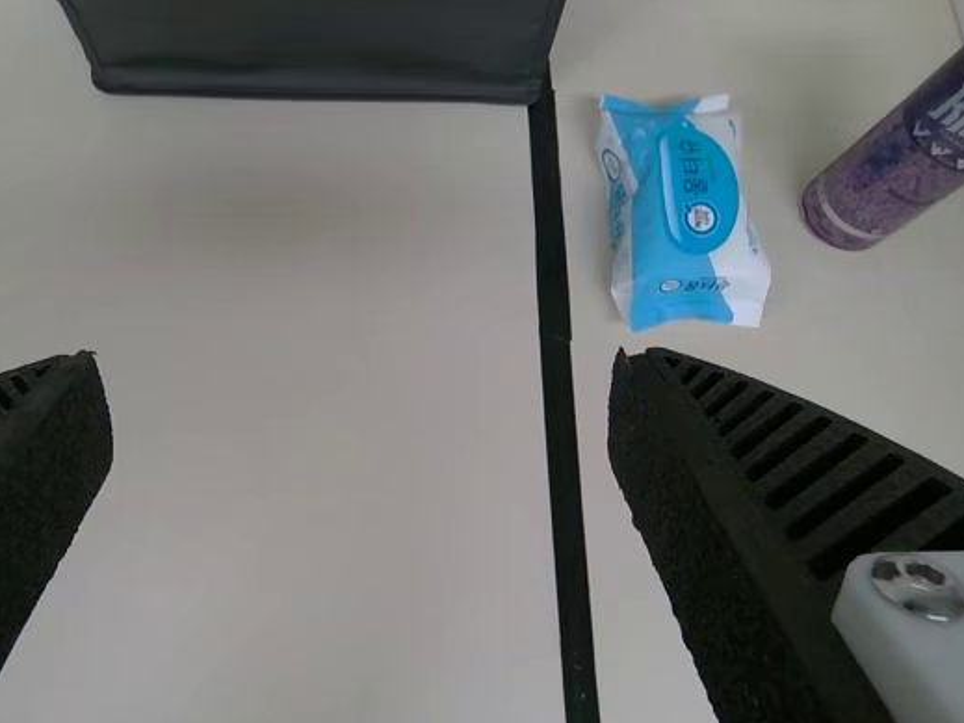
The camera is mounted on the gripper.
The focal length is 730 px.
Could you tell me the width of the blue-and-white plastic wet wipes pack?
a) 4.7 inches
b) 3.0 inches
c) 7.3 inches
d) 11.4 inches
b
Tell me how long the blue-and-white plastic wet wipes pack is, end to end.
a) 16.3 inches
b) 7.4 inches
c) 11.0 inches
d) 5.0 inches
d
